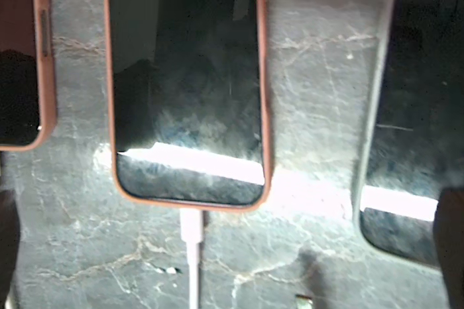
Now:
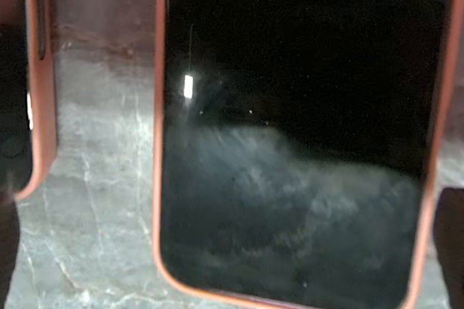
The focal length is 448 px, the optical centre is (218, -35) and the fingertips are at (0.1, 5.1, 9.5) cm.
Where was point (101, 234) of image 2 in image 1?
[85, 176]
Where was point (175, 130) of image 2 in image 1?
[121, 93]
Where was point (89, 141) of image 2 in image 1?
[75, 111]
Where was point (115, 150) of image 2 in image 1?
[91, 115]
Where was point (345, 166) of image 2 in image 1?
[215, 100]
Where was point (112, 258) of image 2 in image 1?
[92, 193]
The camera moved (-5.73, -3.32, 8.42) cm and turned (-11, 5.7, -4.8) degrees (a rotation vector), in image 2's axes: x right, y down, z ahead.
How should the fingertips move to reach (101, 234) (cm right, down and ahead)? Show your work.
Same point in image 1: (85, 176)
Lens distortion: small
Without the rotation = (85, 176) rotated by (11, -5.7, 4.8) degrees = (32, 71)
Shift in y = 71 − 234 = -163 px
Pixels from centre = 71 − (-35) = 106 px
Depth = (focal length × move down − pixels from centre × move ahead) ÷ shift = (448 × (-3.32) − 106 × 8.42) ÷ (-163) = (-1487.36 − 892.52) ÷ (-163) = -2379.88 ÷ (-163) = 14.6 cm
Right of the camera ≈ -3.8 cm
Down from the camera ≈ 8.2 cm
From the fingertips = (right, down, depth) − fingertips = (-3.8, 8.2, 14.6) − (0.1, 5.1, 9.5) = (-3.9, 3.1, 5.1) cm
Between the fingers? no
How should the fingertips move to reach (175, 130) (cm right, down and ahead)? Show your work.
Same point in image 1: (121, 93)
Lens distortion: small
Without the rotation = (121, 93) rotated by (11, -5.7, 4.8) degrees = (70, -4)
Shift in y = -4 − 130 = -134 px
Pixels from centre = -4 − (-35) = 31 px
Depth = (focal length × move down − pixels from centre × move ahead) ÷ shift = (448 × (-3.32) − 31 × 8.42) ÷ (-134) = (-1487.36 − 261.02) ÷ (-134) = -1748.38 ÷ (-134) = 13.0 cm
Right of the camera ≈ -1.3 cm
Down from the camera ≈ 4.5 cm
From the fingertips = (right, down, depth) − fingertips = (-1.3, 4.5, 13.0) − (0.1, 5.1, 9.5) = (-1.4, -0.6, 3.5) cm
Between the fingers? no
